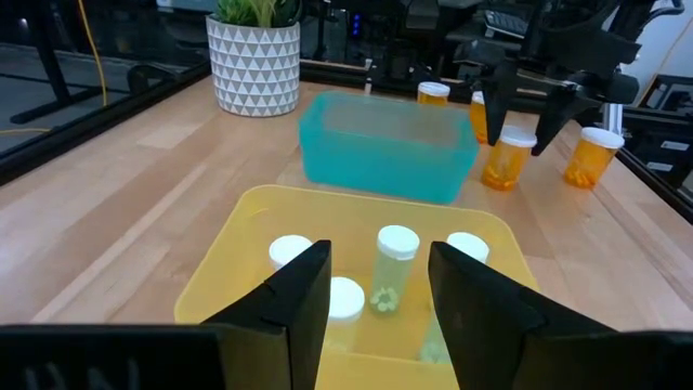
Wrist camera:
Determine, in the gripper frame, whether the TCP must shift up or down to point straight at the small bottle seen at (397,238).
down
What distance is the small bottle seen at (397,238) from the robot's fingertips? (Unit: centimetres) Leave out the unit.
11.9
